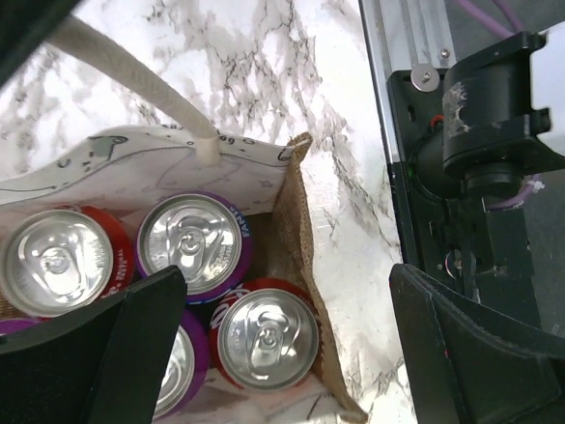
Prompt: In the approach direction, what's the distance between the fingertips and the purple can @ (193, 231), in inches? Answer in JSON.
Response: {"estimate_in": 2}

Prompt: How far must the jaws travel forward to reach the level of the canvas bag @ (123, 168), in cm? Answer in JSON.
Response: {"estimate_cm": 6}

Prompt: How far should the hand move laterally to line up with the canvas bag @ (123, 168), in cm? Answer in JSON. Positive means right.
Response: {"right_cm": -8}

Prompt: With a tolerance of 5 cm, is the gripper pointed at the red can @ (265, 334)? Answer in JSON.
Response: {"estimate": false}

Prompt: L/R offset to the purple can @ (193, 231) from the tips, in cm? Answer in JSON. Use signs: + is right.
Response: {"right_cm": -5}

